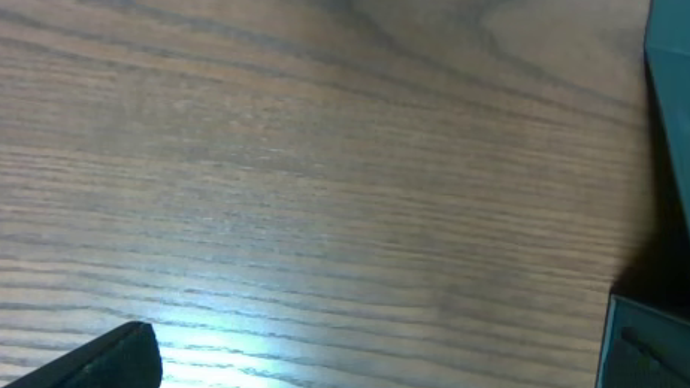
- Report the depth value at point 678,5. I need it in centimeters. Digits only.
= 30.2
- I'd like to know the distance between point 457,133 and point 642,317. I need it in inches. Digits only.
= 6.2
